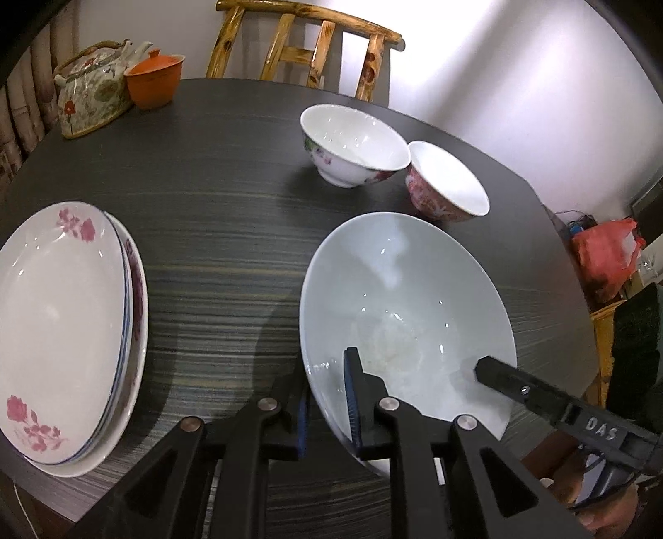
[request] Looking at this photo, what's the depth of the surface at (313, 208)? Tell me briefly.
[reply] Around 8.6 inches.
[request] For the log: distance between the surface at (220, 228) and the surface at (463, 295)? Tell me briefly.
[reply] 7.6 inches
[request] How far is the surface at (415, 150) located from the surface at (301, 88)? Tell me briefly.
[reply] I get 10.1 inches.
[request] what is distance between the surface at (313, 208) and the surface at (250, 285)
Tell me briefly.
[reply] Somewhere around 3.7 inches.
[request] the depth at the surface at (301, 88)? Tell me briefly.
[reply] I'd estimate 13.5 inches.
